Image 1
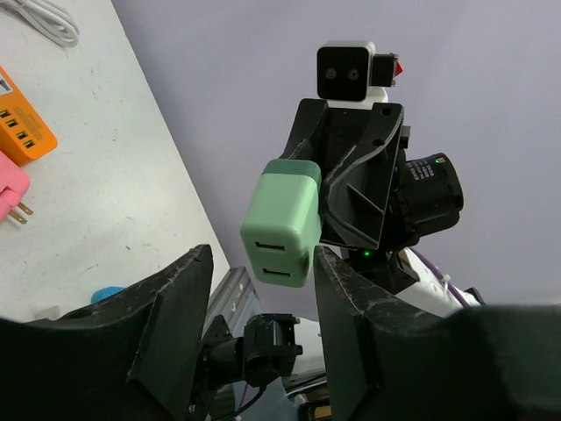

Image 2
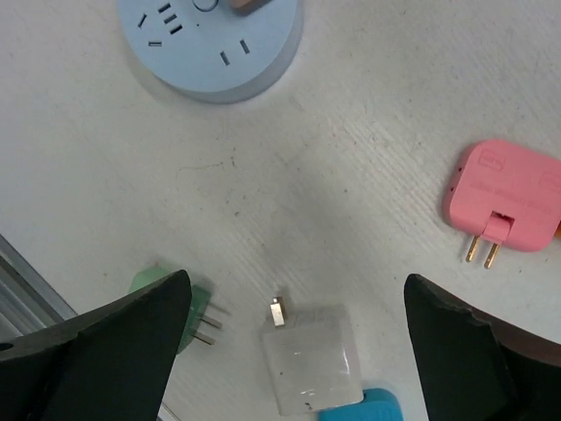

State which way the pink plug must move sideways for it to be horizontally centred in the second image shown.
Left.

